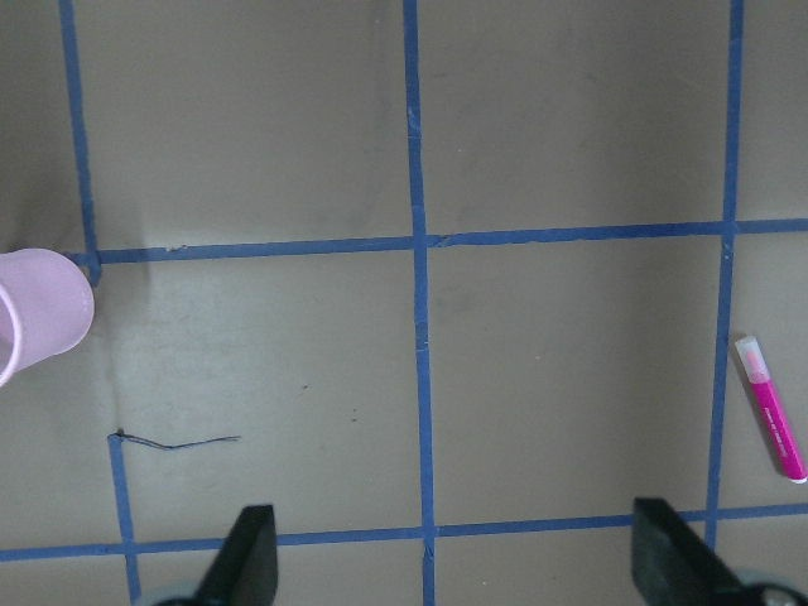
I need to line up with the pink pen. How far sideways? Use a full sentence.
For the fingers to line up with the pink pen, the hand should shift 27.9 centimetres to the right.
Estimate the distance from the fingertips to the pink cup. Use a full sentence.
Right now, the pink cup is 34.2 centimetres from the gripper tips.
